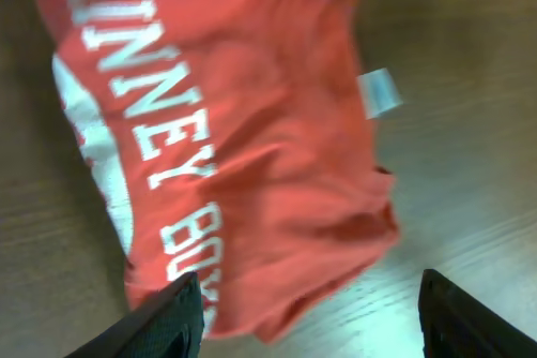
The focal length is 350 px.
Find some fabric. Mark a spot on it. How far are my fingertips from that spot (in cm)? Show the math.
Where the fingertips would meet: at (309, 289), depth ≈ 9.5 cm
Fabric: at (206, 70), depth ≈ 20.9 cm
Forward = object depth - fingertip depth = 20.9 - 9.5 = 11.4 cm
Right of the fingertips ≈ -6.3 cm
Down from the fingertips ≈ -9.1 cm
Straight-line distance = √(forward² + right² + down²) = √(11.4² + (-6.3)² + (-9.1)²) = 15.9 cm
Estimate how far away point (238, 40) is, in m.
0.22
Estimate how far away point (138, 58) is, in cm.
19.0
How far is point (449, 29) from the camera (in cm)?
34.8
